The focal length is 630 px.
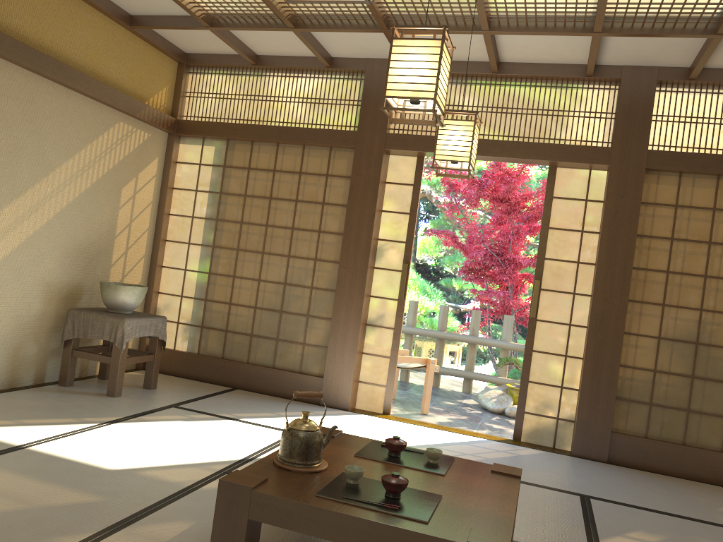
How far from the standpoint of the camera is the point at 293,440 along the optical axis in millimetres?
2435

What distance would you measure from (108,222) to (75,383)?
1342 millimetres

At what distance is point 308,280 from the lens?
18.1ft

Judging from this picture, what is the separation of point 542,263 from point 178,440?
3.06 metres

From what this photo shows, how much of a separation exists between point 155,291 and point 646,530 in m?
4.46

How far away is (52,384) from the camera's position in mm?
4733

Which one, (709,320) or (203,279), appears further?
(203,279)

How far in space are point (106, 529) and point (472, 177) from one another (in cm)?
266

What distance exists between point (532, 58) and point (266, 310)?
3052 millimetres

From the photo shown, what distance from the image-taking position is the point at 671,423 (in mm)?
4634

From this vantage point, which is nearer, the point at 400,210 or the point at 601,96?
the point at 601,96

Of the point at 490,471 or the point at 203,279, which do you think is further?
the point at 203,279

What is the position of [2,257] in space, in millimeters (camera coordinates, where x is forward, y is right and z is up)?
(4289, -2459, 89)

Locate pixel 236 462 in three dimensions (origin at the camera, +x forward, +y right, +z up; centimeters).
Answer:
(349, -70, -107)

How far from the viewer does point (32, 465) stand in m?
3.03

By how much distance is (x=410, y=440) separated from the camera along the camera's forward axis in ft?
14.8

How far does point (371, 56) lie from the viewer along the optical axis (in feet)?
17.4

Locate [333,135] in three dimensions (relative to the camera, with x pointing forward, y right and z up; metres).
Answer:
(5.41, -0.24, 1.17)

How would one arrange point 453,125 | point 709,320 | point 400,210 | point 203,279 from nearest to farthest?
point 453,125, point 709,320, point 400,210, point 203,279

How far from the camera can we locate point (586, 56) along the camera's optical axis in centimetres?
470

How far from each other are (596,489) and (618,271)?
5.38ft

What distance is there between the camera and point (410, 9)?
430cm

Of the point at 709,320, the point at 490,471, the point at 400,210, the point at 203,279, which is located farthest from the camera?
the point at 203,279
